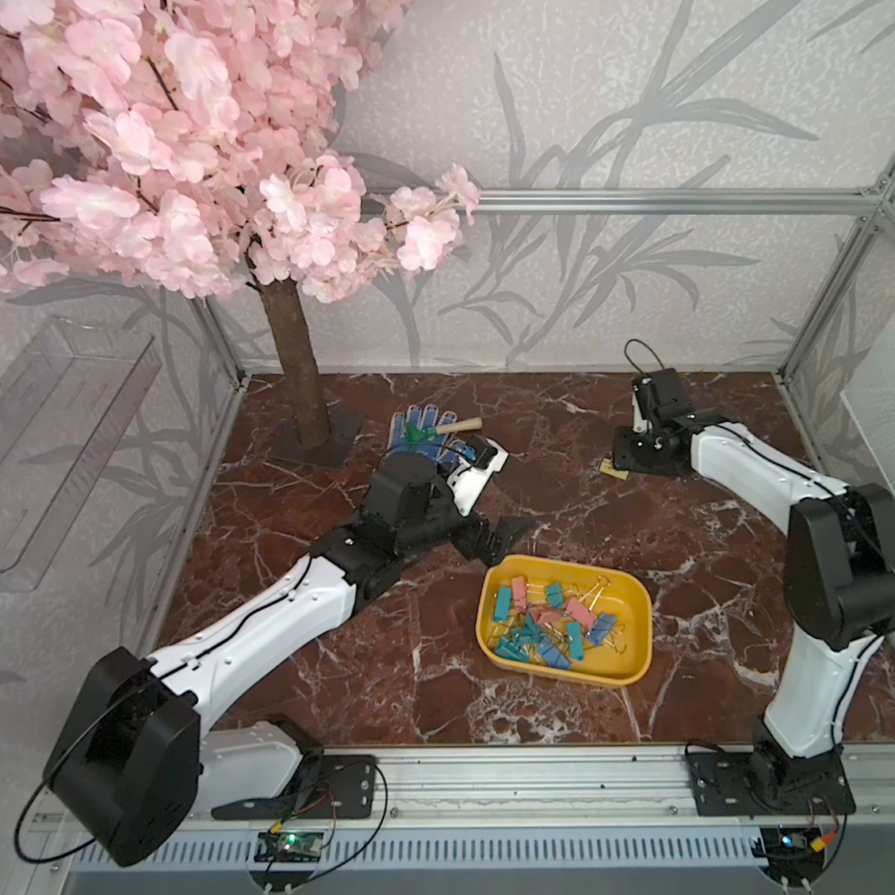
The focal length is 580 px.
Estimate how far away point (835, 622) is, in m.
0.505
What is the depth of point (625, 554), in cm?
96.8
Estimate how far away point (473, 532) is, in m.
0.700
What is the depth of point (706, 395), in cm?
119.3
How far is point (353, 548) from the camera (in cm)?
60.4
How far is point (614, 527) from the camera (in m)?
1.005
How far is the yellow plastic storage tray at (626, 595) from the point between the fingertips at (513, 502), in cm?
26.6
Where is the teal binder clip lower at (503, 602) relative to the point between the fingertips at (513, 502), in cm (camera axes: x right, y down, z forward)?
-1.0, 16.6, 10.1
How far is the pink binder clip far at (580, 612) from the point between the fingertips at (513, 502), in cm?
22.0
